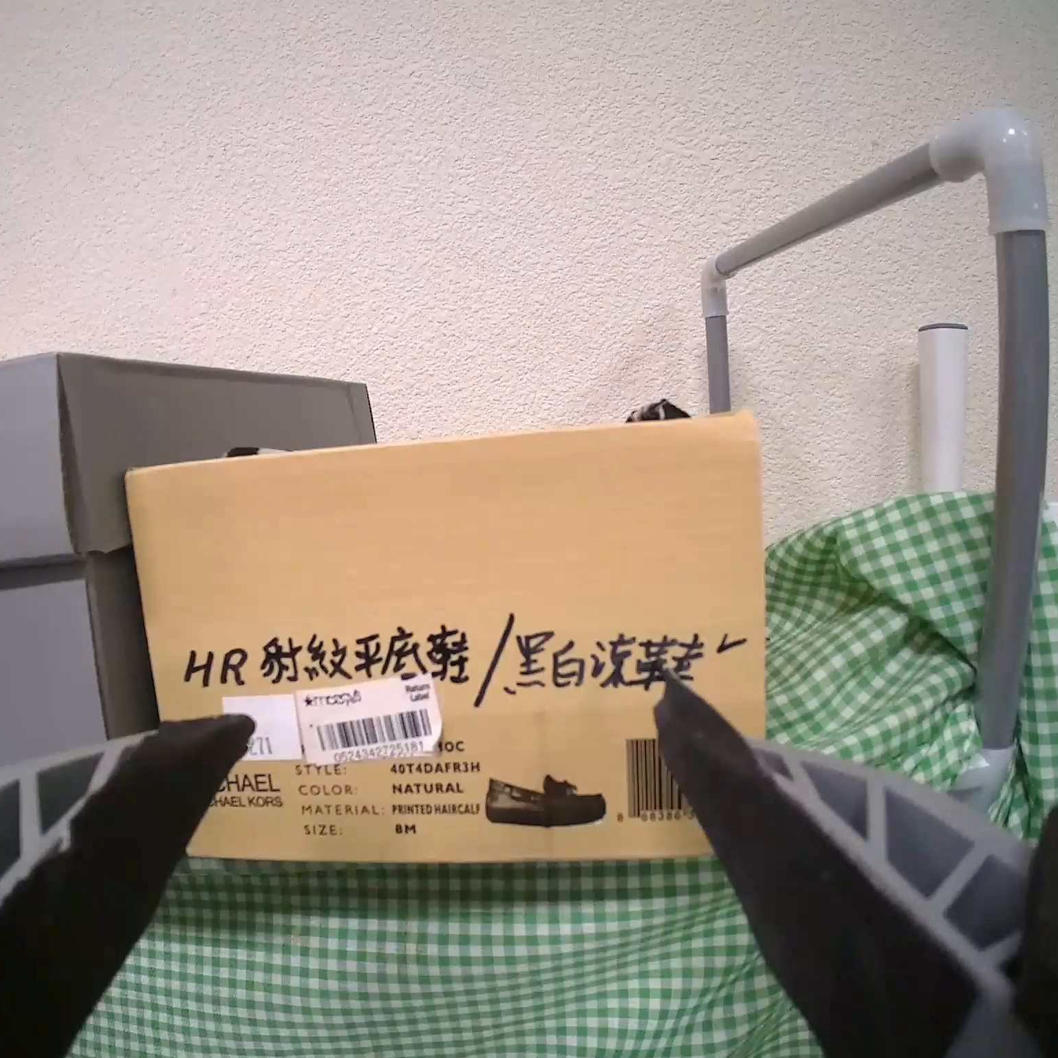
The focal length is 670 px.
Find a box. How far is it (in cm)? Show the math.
Location: (459, 616)
Edges: (156, 683), (764, 630)
Apparent size = √((764 − 156)² + (683 − 630)²) = 610 px
Physical size ≈ 13.7 cm
Distance from the camera = focal length × physical size / apparent size = 670 × 13.7 / 610 = 15.0 cm
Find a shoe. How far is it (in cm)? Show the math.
Location: (556, 805)
Edges: (486, 801), (605, 801)
Apparent size = 605 − 486 = 119 px
Physical size ≈ 2.7 cm
Distance from the camera = focal length × physical size / apparent size = 670 × 2.7 / 119 = 15.2 cm
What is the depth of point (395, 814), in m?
0.151
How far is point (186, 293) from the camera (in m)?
0.461
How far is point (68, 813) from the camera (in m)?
0.073
